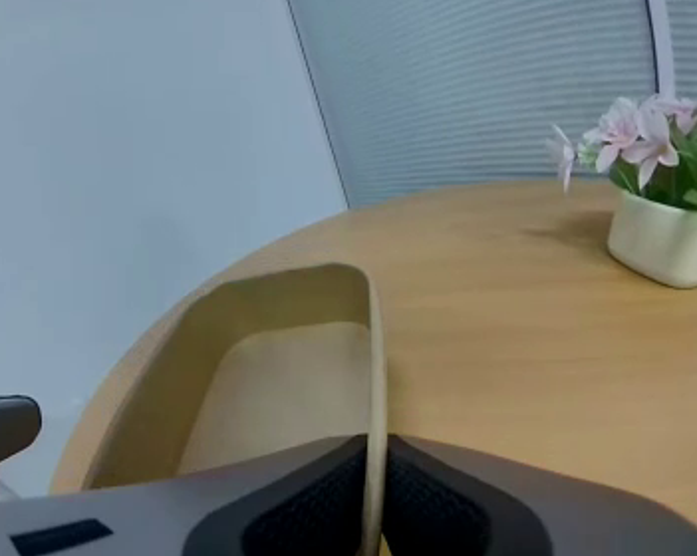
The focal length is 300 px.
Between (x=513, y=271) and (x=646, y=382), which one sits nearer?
(x=646, y=382)

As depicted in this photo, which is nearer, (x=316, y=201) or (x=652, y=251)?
(x=652, y=251)

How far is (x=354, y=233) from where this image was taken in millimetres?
586

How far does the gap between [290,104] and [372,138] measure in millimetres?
362

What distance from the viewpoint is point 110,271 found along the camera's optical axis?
35.46 inches

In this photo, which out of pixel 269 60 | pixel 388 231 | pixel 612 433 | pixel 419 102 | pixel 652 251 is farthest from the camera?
pixel 269 60

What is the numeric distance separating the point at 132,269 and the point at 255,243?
45.1cm

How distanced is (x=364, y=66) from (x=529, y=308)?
898 mm

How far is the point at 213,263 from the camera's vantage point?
1092 mm

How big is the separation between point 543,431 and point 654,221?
21.8 centimetres

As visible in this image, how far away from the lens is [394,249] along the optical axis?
1.491ft

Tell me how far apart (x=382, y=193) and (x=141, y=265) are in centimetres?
87.7

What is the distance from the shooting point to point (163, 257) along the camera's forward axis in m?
0.997

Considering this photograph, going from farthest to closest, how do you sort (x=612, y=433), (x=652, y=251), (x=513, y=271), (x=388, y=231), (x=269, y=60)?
1. (x=269, y=60)
2. (x=388, y=231)
3. (x=513, y=271)
4. (x=652, y=251)
5. (x=612, y=433)

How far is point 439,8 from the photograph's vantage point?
22.31 inches

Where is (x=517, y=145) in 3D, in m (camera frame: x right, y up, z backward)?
(0.401, 0.325, -0.622)

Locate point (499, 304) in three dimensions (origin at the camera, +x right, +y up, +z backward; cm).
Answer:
(14.1, -2.5, -25.8)

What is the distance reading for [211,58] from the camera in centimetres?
91.9

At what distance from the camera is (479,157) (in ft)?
2.334

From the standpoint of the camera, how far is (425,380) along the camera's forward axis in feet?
0.694

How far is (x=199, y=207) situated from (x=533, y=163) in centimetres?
106.0

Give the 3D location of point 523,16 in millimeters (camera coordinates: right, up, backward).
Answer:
(354, 567, -454)
